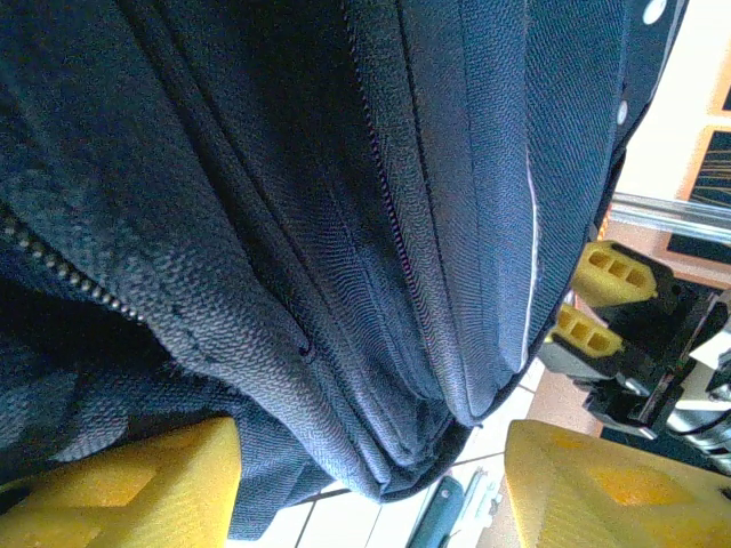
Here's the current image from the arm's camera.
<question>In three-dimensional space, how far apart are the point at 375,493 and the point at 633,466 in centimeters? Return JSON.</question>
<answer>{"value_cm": 8.4}</answer>
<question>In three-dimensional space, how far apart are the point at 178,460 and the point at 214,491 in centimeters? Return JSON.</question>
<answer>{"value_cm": 1.1}</answer>
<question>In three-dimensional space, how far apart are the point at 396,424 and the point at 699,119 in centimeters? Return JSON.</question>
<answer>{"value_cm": 64.6}</answer>
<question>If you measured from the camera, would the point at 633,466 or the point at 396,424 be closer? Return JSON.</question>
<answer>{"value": "point at 633,466"}</answer>
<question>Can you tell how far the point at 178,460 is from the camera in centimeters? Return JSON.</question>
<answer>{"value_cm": 7.1}</answer>
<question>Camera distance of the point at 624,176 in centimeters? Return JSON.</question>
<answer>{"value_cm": 75.2}</answer>
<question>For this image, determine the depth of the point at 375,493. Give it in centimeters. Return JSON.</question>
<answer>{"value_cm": 13.7}</answer>
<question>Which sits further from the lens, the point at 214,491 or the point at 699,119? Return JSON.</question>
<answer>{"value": "point at 699,119"}</answer>
